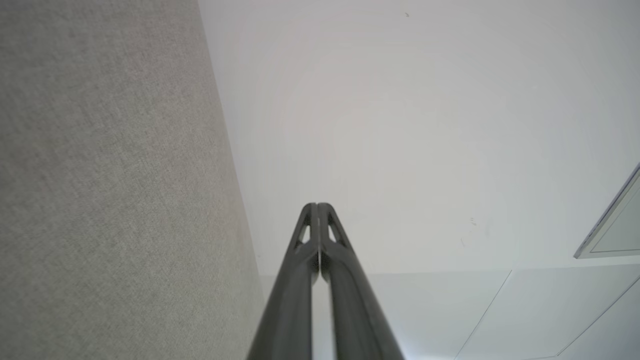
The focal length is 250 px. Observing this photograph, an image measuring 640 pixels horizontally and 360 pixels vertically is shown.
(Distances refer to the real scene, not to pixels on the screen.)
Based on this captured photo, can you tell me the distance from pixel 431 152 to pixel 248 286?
46.3 cm

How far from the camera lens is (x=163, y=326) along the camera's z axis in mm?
194

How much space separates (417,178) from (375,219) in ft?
0.51

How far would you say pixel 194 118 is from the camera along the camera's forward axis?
0.26 meters

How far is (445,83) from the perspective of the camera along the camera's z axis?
0.49m

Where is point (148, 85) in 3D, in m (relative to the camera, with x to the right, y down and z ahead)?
(-0.138, -0.069, 0.194)

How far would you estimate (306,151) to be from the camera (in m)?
0.56

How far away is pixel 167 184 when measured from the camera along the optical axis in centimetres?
20.9

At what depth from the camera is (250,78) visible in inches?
19.41

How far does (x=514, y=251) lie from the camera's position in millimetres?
681

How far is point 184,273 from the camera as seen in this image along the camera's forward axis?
0.730ft

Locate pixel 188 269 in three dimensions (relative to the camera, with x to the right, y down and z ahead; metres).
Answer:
(-0.125, 0.094, 0.229)

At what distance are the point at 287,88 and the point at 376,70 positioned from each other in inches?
7.12

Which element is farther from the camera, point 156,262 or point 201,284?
point 201,284

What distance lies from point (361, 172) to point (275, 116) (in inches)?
9.32

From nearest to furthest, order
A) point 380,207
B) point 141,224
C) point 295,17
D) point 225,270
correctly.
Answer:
point 141,224 → point 225,270 → point 295,17 → point 380,207

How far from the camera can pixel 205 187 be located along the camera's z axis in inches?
10.52

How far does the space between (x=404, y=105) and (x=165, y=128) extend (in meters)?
0.44

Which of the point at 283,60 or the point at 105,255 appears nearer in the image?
the point at 105,255

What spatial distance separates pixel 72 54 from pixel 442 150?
1.945ft

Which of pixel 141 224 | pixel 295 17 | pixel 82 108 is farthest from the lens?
pixel 295 17

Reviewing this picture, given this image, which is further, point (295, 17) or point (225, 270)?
point (295, 17)

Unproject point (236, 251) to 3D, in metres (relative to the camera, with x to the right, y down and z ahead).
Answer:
(-0.115, 0.112, 0.336)
